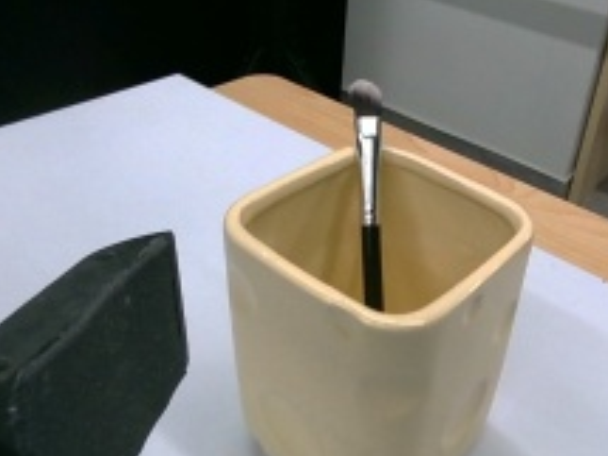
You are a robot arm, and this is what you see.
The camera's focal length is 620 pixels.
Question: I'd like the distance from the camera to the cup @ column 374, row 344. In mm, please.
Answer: 162 mm

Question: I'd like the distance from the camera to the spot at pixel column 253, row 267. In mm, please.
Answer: 186 mm

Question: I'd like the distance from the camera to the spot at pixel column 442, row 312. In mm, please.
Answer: 160 mm

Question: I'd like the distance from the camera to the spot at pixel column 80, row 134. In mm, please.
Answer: 475 mm

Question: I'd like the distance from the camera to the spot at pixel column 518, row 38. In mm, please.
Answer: 1361 mm

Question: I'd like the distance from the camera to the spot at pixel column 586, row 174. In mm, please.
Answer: 1409 mm

